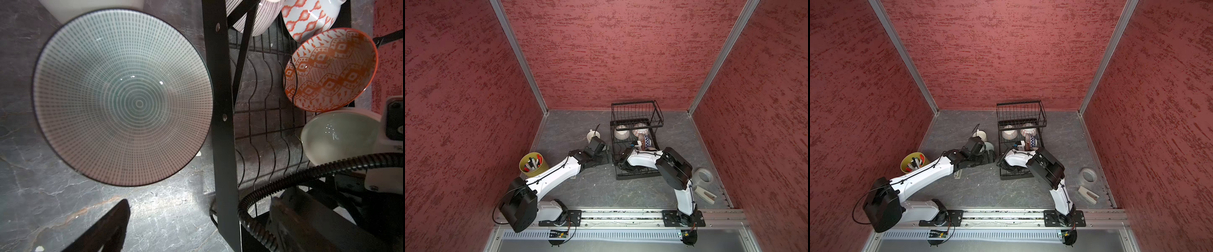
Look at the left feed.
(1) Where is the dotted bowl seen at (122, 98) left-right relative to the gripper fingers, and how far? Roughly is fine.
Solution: Around 3 in left.
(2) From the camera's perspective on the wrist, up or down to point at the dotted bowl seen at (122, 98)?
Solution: Direction: up.
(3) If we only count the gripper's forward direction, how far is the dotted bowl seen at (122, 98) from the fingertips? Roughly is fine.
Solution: 3 in along the approach axis.
